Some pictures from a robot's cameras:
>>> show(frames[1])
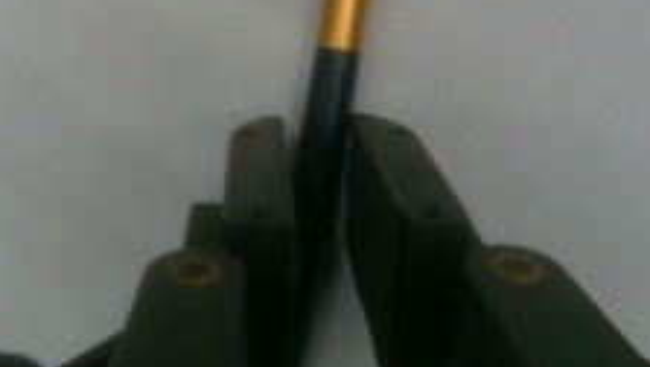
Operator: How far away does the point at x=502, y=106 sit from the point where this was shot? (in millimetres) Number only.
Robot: 112
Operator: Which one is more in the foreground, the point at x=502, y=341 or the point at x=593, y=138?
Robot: point at x=502, y=341
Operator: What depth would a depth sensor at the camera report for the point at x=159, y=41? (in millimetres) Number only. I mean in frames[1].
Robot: 111
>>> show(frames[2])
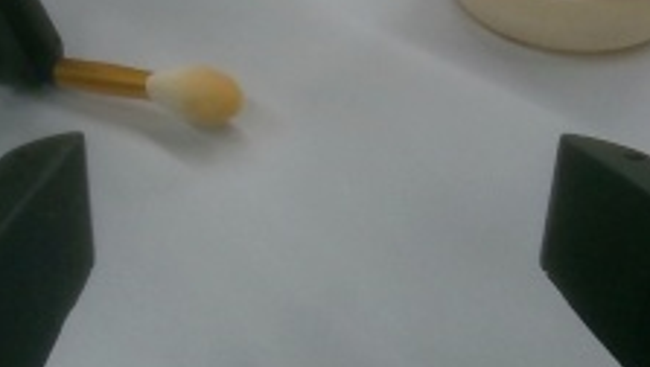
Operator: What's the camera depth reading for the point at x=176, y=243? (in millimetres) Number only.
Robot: 212
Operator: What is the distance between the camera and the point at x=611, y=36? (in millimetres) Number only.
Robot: 257
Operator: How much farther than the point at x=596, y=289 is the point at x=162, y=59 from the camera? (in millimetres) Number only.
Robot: 180
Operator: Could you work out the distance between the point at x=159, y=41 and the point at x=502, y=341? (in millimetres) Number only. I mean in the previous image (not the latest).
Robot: 79
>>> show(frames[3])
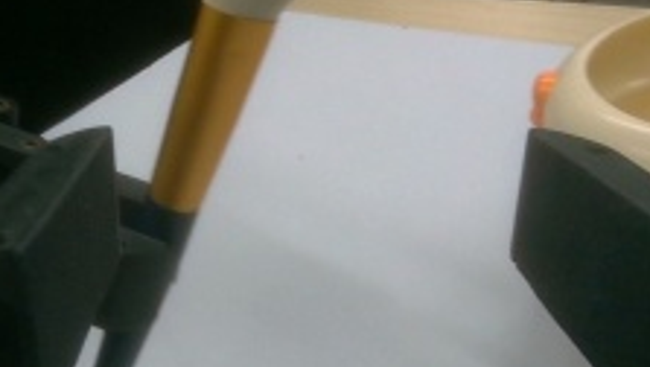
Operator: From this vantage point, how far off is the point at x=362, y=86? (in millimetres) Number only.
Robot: 436
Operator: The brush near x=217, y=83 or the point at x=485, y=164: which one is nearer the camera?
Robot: brush near x=217, y=83
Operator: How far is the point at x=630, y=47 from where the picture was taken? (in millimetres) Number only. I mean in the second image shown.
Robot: 273
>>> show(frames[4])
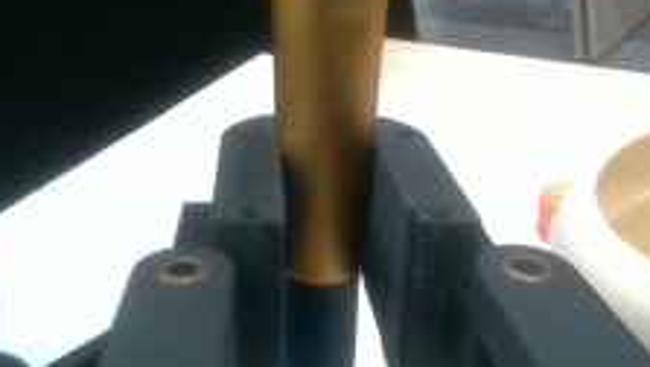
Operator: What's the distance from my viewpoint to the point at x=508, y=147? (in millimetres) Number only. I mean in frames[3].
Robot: 350
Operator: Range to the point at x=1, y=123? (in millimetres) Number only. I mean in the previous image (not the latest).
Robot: 165
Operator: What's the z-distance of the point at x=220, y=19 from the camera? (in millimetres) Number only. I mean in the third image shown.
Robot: 123
